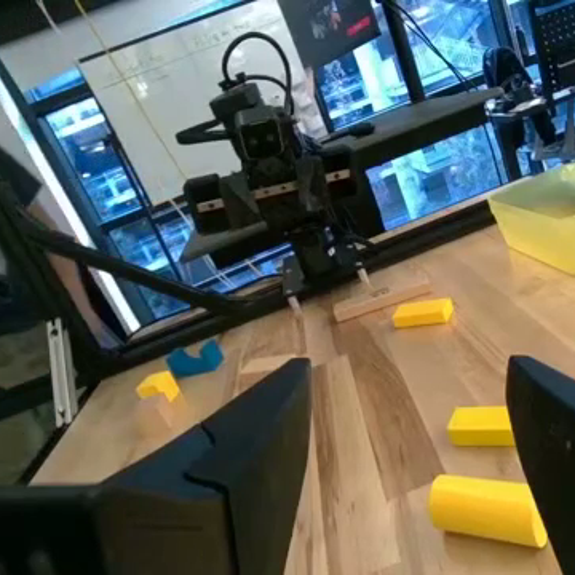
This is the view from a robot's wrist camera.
To get my fingers lined up with the yellow bar block at (x=428, y=312), which way and how far do I move sideways? Say it as you would aloud.
=> right by six centimetres
If the hand keeps moving straight where it points, how far until the fingertips are level with the yellow bar block at (x=428, y=312)? Say it as you would aloud.
=> forty-one centimetres
